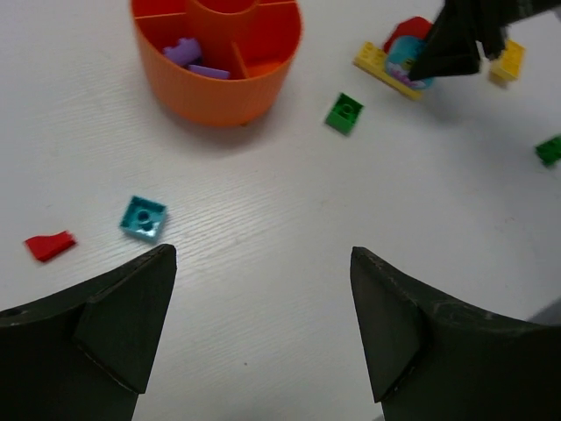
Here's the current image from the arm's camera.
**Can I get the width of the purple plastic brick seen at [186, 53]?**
1.8cm

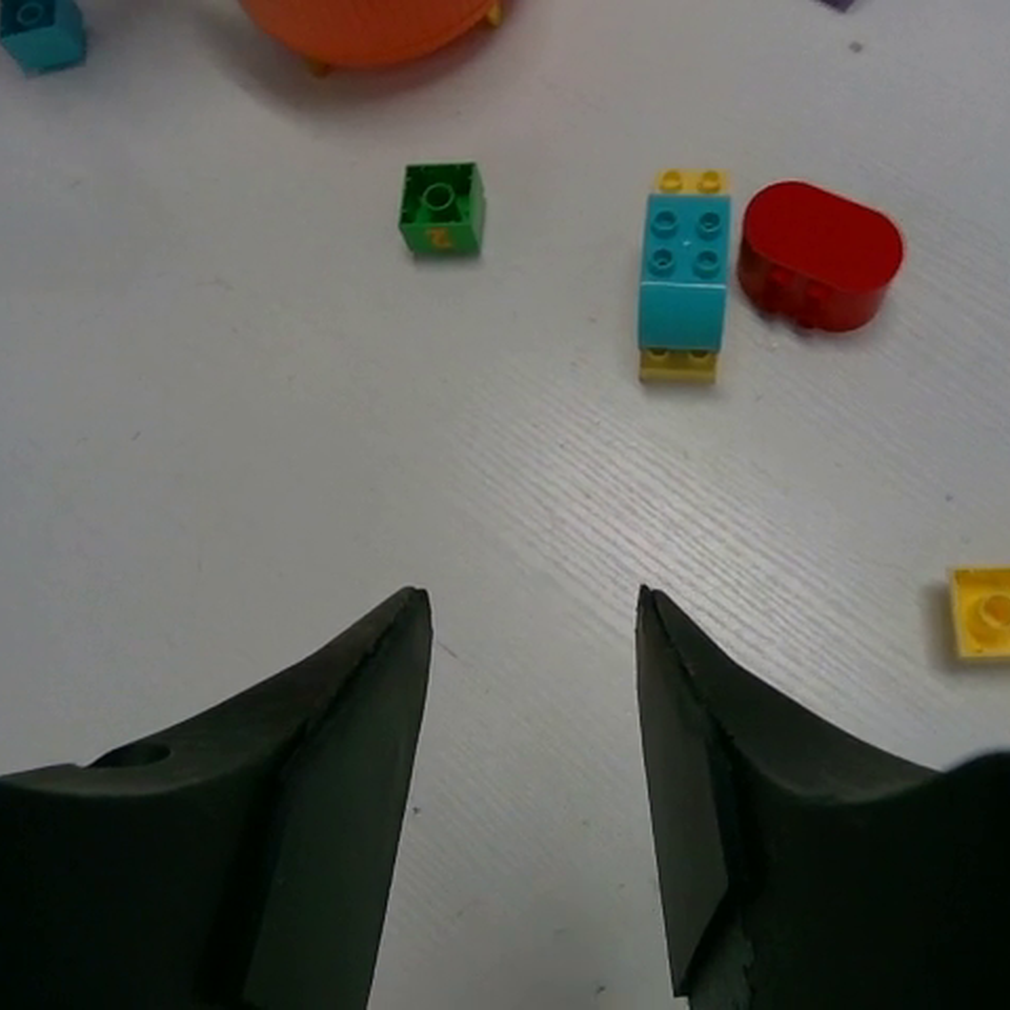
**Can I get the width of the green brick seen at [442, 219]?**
3.6cm

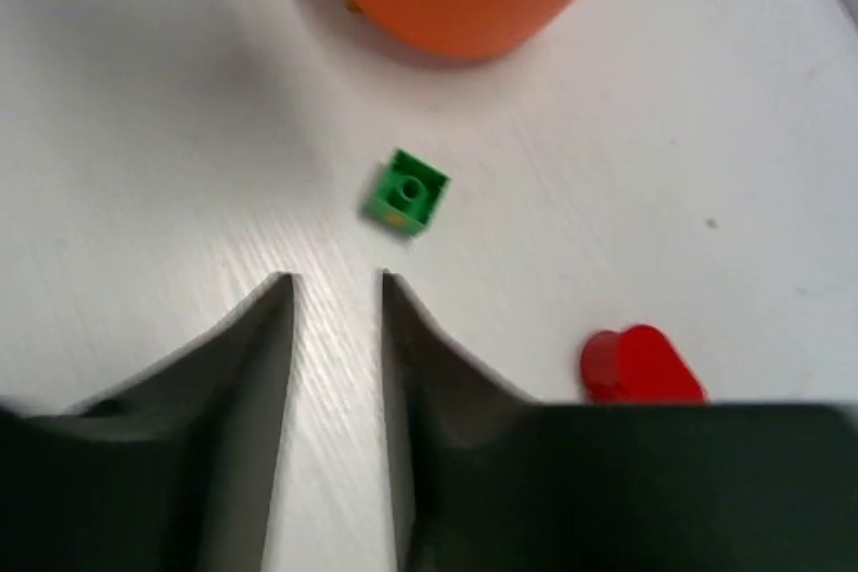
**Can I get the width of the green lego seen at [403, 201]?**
3.1cm

